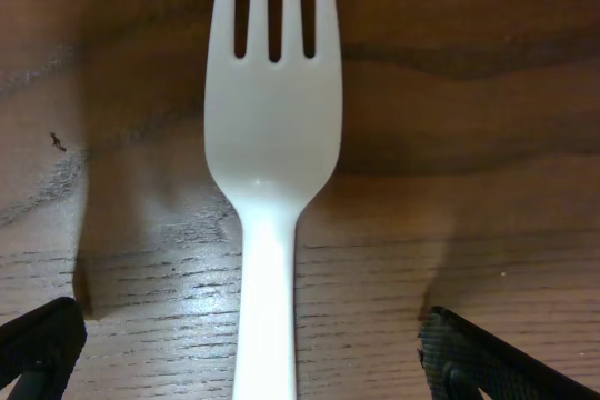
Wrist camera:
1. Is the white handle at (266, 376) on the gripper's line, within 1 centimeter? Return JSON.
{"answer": false}
